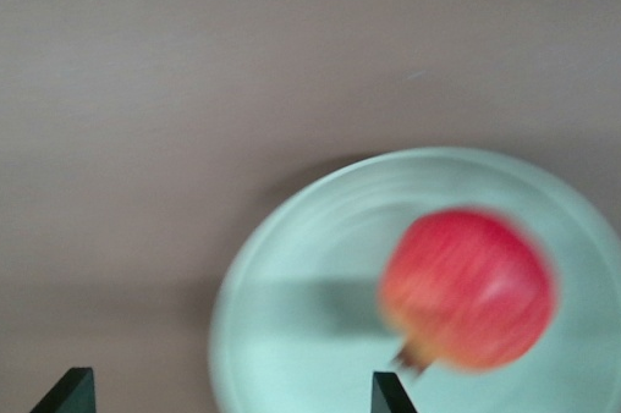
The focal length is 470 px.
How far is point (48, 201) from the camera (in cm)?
28.2
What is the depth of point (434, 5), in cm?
25.0
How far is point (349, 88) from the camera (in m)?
0.26
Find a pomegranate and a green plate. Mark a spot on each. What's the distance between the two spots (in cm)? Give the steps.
Pomegranate: pixel (470, 287), depth ~ 20.5 cm
Green plate: pixel (290, 401), depth ~ 28.8 cm
Offset in the image plane ~ 11.2 cm
Depth offset = 28.8 - 20.5 = 8.3 cm
Distance = sqrt(offset in the image plane**2 + depth offset**2) = sqrt(11.2**2 + 8.3**2) = 13.9 cm
